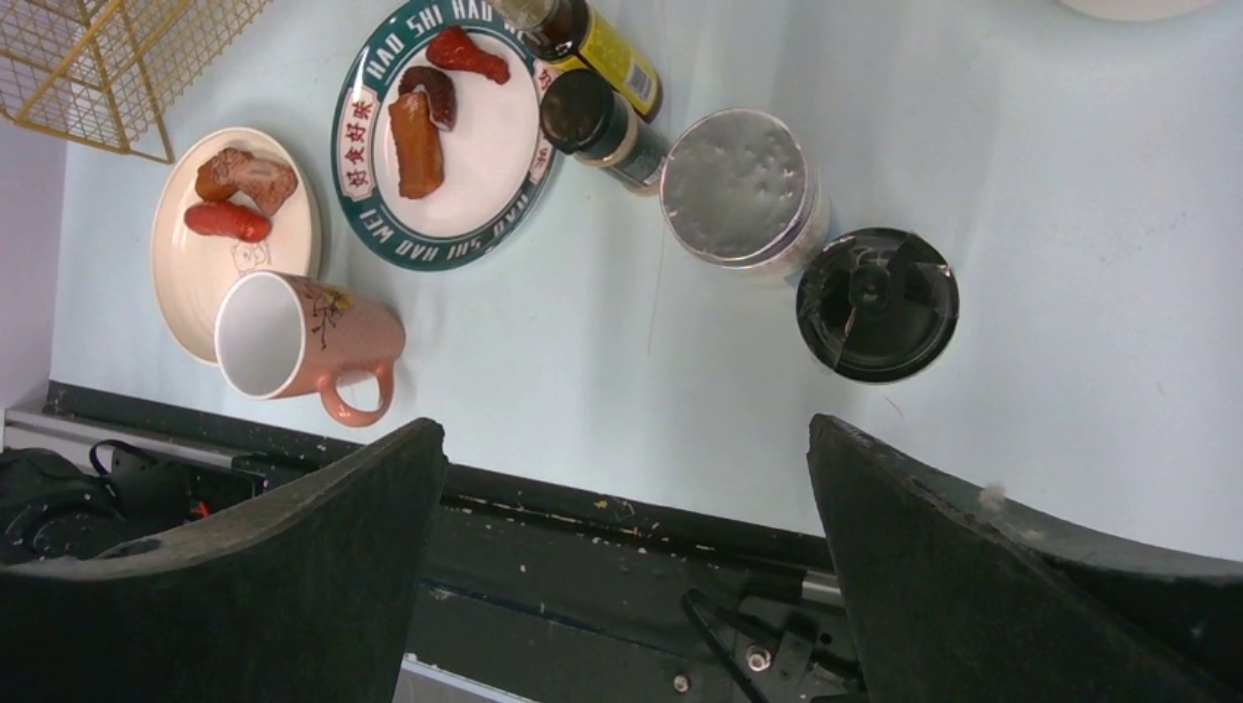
For the green-rimmed plate at (433, 233) to get to the silver-lidded shaker, it must be dragged across the image to the right.
The side of the image the black-lidded jar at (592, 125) must move toward to reach the pink mug is the left.
Considering only the image's vertical axis, the way the silver-lidded shaker lies from the pink mug is up.
Camera depth of the green-rimmed plate at (433, 233) relative to the silver-lidded shaker: farther.
Compared with the pink mug, the silver-lidded shaker is, in distance from the camera, closer.
Along the camera's depth axis, the black-lidded jar relative to the green-rimmed plate at (433, 233) is closer.
